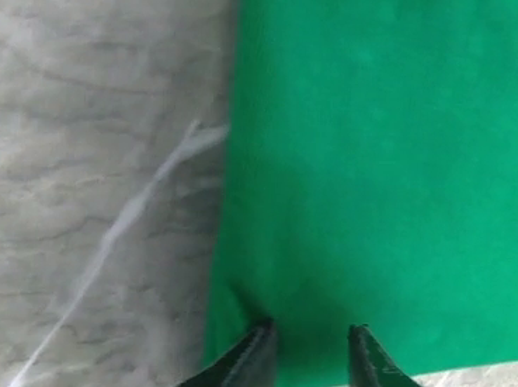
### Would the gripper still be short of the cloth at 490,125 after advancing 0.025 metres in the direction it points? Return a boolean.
true

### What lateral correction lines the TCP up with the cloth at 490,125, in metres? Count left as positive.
-0.047

